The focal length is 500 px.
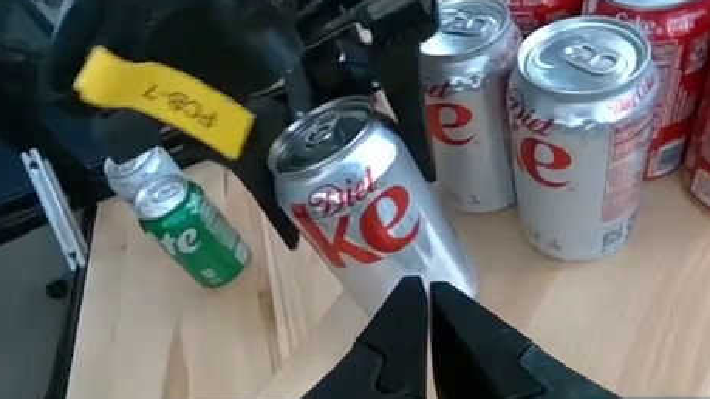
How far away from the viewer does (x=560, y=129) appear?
0.691 feet

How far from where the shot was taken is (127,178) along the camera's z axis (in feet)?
1.71

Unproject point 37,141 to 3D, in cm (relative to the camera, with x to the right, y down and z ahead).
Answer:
(-38.5, -7.0, 63.4)

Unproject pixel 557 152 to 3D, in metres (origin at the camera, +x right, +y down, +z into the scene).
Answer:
(0.091, -0.021, 0.219)

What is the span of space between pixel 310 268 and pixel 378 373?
1.538 feet

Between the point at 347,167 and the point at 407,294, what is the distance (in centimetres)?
10.3

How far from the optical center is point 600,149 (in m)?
0.21

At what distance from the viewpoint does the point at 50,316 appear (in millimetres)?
1847

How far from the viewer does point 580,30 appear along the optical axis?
22.2cm

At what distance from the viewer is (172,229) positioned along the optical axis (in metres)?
0.46

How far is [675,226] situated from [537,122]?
5.15 inches

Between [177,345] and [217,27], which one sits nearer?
[217,27]

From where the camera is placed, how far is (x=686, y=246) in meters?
0.27

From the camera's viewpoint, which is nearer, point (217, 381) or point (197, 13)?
point (197, 13)

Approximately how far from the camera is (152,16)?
0.15 meters

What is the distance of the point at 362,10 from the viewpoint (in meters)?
0.19

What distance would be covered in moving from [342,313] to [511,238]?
0.377ft

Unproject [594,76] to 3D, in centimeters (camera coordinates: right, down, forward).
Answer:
(10.1, -5.2, 20.4)

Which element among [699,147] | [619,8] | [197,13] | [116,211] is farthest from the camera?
[116,211]

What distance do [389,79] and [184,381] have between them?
0.40 m

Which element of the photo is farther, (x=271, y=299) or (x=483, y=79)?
(x=271, y=299)

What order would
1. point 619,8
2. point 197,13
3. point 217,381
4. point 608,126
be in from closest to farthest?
point 197,13 → point 608,126 → point 619,8 → point 217,381

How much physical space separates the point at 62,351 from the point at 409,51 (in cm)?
54.2
